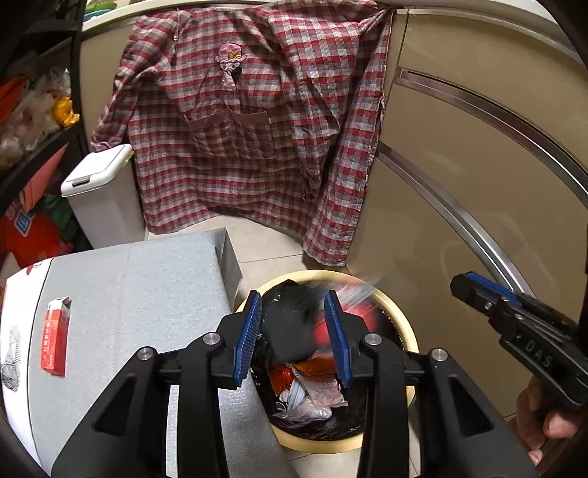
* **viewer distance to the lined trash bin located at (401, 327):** 31.0 centimetres
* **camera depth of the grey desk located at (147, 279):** 27.2 centimetres
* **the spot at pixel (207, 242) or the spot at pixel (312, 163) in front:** the spot at pixel (207, 242)
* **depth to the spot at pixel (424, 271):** 36.7 centimetres
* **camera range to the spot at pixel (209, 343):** 7.4 centimetres
